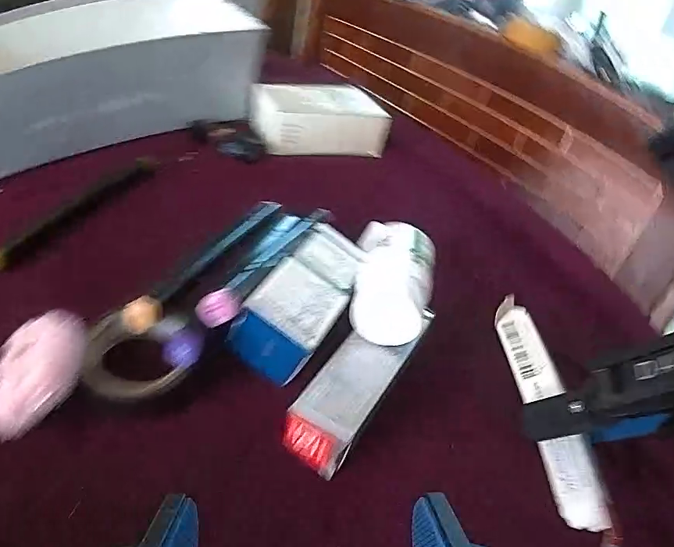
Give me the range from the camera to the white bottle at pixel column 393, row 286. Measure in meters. about 0.192 meters
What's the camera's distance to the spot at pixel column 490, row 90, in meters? about 0.921 meters
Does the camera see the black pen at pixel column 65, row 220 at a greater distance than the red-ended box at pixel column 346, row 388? yes
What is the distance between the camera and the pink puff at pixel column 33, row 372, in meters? about 0.159 meters
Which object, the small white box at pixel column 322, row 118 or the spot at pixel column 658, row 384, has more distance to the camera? the small white box at pixel column 322, row 118
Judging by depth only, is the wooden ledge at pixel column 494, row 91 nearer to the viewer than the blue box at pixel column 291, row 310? no
